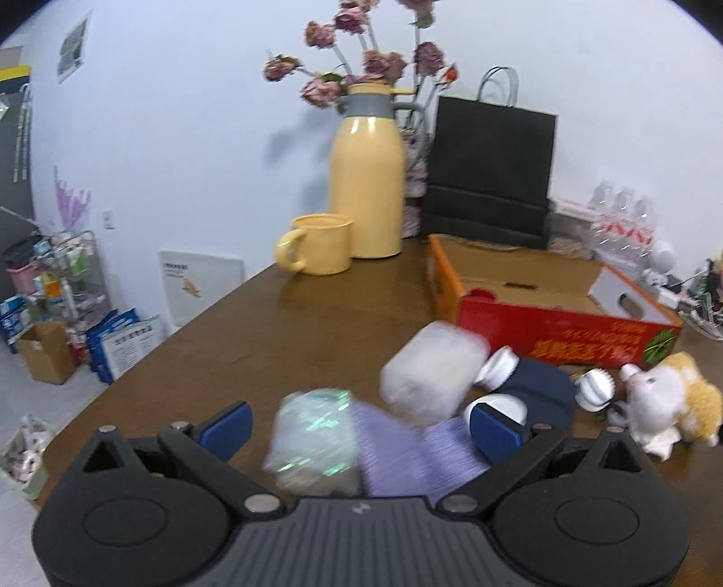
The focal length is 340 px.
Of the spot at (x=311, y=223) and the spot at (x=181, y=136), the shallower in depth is the spot at (x=311, y=223).
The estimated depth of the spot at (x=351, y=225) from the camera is 547 mm.
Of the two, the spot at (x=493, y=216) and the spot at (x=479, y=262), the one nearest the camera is the spot at (x=479, y=262).
